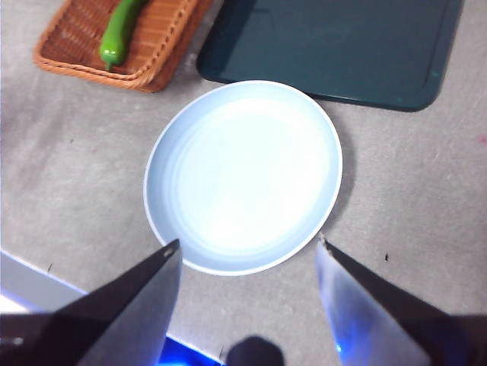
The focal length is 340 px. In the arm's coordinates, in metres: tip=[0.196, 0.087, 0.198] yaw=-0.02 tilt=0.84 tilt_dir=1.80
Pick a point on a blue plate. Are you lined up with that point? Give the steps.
Blue plate: at (243, 175)
Going straight down, the gripper lands at: (307, 310)
Offset right in the image: about -0.056 m
Offset up in the image: about 0.129 m
Image right, in the arm's axes = (cos(yaw), sin(yaw)) = (cos(-0.02), sin(-0.02)) = (1.000, -0.020)
Image up, in the arm's axes = (-sin(yaw), cos(yaw)) = (0.020, 1.000)
Move = offset right * image right + offset up * image up = -0.056 * (1.000, -0.020) + 0.129 * (0.020, 1.000) = (-0.053, 0.130) m
New position = tip + move = (0.196, 0.087) + (-0.053, 0.130) = (0.143, 0.217) m
Distance to move = sqrt((-0.053)^2 + 0.130^2) = 0.140 m
Lined up (within 0.02 m)? 0.140 >= 0.02, so no
